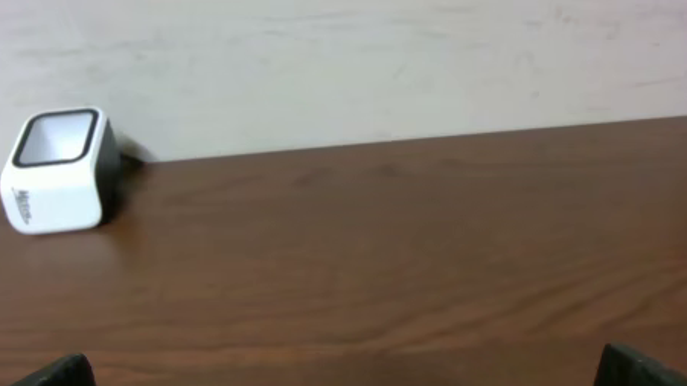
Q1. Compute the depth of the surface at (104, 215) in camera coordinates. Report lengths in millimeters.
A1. Approximately 475 millimeters

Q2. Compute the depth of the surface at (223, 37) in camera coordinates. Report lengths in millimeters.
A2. Approximately 544 millimeters

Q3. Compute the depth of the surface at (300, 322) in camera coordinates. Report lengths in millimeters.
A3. Approximately 346 millimeters

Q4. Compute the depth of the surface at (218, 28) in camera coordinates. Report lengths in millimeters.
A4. Approximately 539 millimeters

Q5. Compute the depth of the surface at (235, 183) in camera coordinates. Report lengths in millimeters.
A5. Approximately 541 millimeters

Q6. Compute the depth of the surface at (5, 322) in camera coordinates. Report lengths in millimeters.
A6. Approximately 363 millimeters

